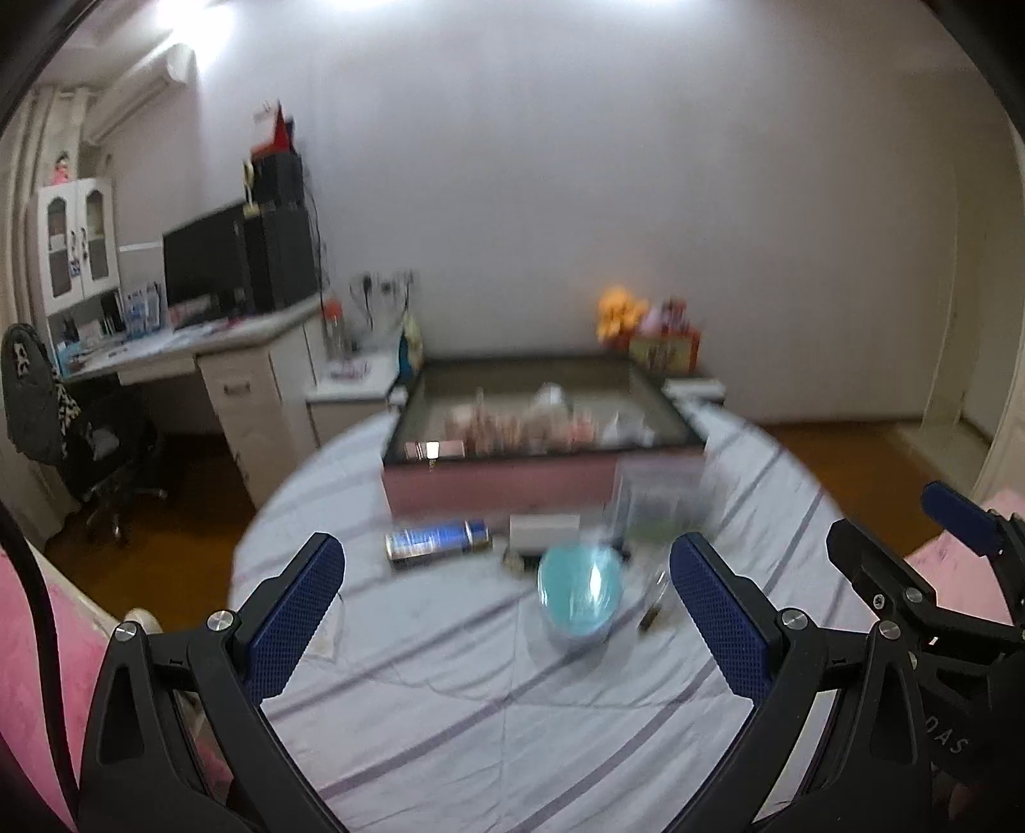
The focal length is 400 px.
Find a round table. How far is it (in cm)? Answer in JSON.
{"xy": [449, 705], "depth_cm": 17.1}
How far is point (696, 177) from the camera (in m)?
1.161
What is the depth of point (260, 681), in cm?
5.6
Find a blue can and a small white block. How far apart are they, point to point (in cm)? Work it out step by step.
Blue can: at (439, 542), depth: about 27.3 cm
Small white block: at (545, 532), depth: about 25.5 cm
Offset in the image plane: about 7.5 cm
Depth offset = 27.3 - 25.5 = 1.8 cm
Straight-line distance = sqrt(offset in the image plane^2 + depth offset^2) = sqrt(7.5^2 + 1.8^2) = 7.7 cm
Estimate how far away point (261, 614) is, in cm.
6.6
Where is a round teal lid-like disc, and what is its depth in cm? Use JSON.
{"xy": [580, 587], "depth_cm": 21.0}
